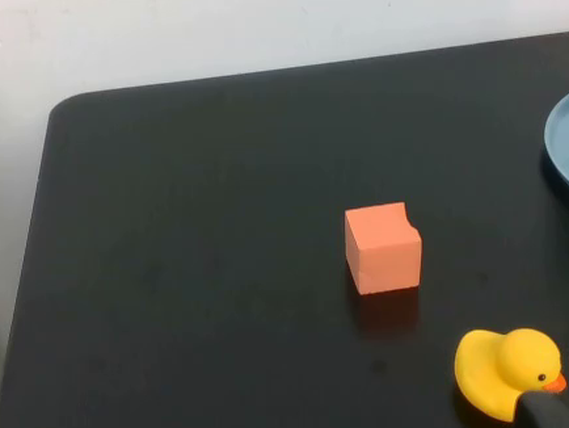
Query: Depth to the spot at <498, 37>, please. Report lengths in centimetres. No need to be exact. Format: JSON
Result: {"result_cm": 75}
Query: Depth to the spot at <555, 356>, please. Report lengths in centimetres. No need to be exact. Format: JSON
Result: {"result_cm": 41}
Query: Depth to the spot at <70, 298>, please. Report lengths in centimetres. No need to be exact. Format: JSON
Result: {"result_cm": 51}
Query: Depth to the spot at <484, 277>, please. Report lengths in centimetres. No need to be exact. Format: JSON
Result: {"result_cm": 51}
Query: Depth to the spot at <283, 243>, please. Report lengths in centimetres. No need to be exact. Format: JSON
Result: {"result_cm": 55}
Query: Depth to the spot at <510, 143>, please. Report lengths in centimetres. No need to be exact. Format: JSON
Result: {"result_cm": 63}
